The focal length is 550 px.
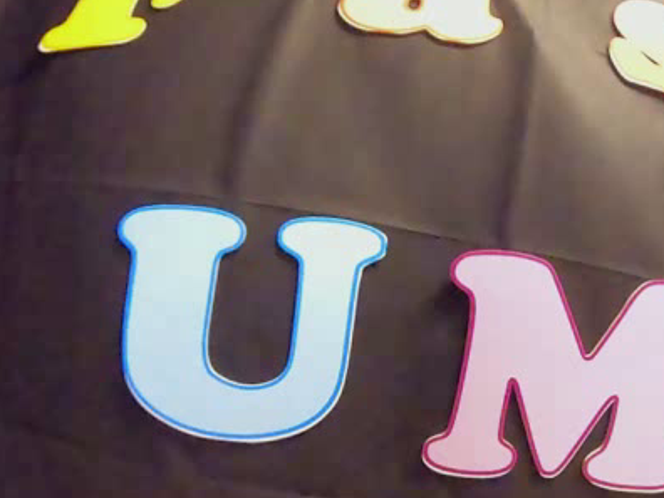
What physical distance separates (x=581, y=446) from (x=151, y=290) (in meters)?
0.565

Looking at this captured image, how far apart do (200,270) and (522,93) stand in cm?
46.7

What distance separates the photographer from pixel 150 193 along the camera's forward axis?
65.7 centimetres

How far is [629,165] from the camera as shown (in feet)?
1.975

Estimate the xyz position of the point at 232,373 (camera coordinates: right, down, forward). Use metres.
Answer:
(-0.120, 0.161, 0.608)

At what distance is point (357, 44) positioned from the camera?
66.5cm

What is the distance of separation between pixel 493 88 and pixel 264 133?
0.291m

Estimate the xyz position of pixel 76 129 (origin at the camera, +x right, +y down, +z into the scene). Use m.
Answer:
(-0.362, -0.214, 0.696)

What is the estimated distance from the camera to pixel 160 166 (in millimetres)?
662

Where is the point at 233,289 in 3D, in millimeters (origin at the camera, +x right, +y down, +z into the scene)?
(-116, 50, 625)

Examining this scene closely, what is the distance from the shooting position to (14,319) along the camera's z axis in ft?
2.164

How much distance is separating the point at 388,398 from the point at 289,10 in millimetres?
605

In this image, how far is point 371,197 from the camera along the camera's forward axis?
0.632m

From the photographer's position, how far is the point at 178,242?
633mm

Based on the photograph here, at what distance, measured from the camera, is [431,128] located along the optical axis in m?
0.641

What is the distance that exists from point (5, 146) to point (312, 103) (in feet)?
1.564

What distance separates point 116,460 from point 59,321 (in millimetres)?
221

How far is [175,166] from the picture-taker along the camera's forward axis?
2.162 ft
